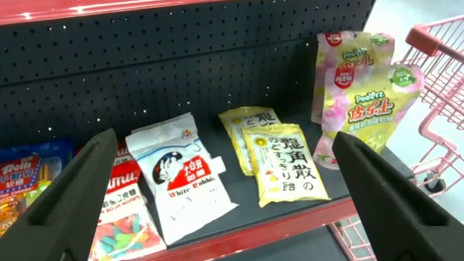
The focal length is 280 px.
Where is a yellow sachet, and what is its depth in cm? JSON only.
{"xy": [287, 174], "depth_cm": 52.6}
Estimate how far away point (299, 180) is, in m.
0.523
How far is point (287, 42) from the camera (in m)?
0.583
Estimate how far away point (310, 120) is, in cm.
64.8
